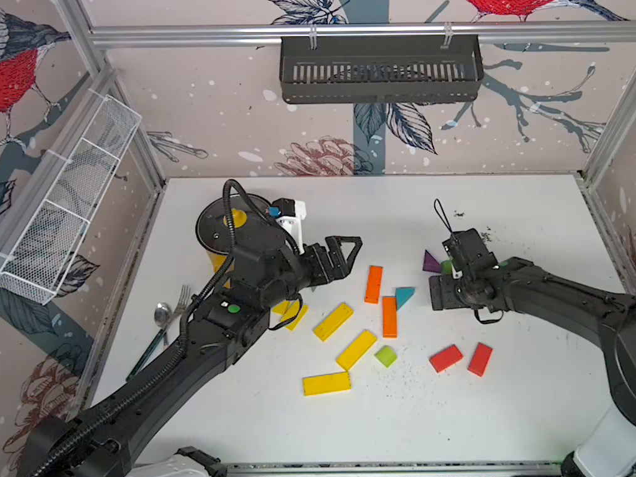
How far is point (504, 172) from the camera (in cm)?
127.3
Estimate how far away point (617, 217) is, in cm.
115.7
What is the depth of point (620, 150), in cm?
116.2
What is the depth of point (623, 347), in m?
0.475
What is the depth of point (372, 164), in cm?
124.8
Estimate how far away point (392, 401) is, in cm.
86.1
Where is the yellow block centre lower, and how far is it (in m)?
(365, 339), 0.934 m
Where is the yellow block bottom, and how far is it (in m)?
(335, 382), 0.872 m
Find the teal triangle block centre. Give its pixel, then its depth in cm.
(403, 293), 100.1 cm
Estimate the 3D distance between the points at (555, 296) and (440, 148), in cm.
69.0
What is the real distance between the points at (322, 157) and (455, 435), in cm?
73.8
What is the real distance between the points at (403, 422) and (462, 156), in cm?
69.5
